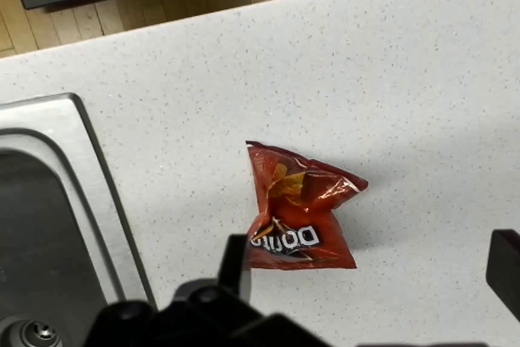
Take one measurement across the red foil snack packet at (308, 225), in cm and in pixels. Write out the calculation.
True size ≈ 10.5 cm
Endpoints: (307, 159), (309, 268)
Size in pixels = √((309 − 307)² + (268 − 159)²) = 109 px
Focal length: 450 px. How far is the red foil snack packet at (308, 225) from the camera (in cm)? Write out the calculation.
Distance = focal length × true size ÷ size in pixels = 450 × 10.5 ÷ 109 = 43.3 cm
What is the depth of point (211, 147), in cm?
46.0
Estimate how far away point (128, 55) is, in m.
0.429
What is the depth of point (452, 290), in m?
0.543
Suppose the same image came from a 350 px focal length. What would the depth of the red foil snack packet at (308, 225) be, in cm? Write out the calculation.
Distance = focal length × true size ÷ size in pixels = 350 × 10.5 ÷ 109 = 33.7 cm
